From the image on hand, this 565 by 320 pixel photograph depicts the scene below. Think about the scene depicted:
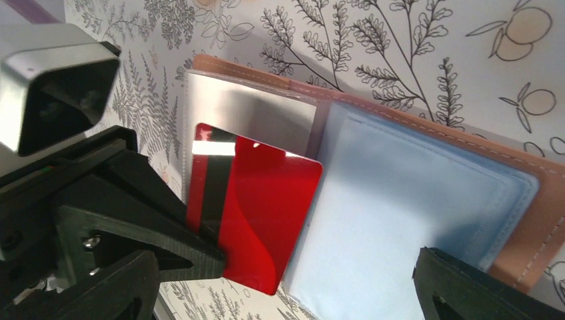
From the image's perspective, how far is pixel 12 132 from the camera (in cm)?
10.2

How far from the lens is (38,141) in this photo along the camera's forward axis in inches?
4.39

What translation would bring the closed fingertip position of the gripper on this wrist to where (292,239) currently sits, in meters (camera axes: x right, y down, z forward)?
(0.002, 0.001, 0.037)

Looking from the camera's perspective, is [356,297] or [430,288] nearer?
[430,288]

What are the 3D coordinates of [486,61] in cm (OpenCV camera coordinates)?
(5.9, -3.0, 8.3)

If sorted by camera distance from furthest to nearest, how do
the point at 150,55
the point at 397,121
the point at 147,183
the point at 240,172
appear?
1. the point at 150,55
2. the point at 147,183
3. the point at 240,172
4. the point at 397,121

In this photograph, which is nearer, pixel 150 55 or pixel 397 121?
pixel 397 121

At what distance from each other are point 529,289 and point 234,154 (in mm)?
107

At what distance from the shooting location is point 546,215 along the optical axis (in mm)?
78

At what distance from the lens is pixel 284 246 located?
5.30 inches

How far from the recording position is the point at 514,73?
0.259ft

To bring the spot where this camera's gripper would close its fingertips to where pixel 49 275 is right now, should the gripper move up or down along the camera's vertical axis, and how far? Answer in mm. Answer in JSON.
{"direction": "down", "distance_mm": 24}

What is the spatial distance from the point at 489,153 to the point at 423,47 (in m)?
0.040

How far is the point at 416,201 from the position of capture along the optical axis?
9.5cm

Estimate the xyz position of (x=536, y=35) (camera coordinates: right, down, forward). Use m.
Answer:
(0.066, -0.034, 0.075)

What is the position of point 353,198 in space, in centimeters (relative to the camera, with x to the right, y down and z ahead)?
(2.7, 1.4, 11.1)

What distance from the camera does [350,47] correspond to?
0.112 meters

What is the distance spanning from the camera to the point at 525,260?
3.23 inches

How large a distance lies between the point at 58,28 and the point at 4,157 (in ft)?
0.238

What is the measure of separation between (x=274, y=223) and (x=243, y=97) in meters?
0.058

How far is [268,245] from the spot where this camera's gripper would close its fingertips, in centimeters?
4.2

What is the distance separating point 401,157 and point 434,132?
1.3 cm

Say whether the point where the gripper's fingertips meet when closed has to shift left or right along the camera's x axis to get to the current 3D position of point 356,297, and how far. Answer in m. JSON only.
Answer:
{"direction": "right", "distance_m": 0.029}

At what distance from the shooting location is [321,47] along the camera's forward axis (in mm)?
121

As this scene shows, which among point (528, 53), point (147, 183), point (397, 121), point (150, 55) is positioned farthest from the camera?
point (150, 55)

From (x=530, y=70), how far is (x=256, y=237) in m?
0.116
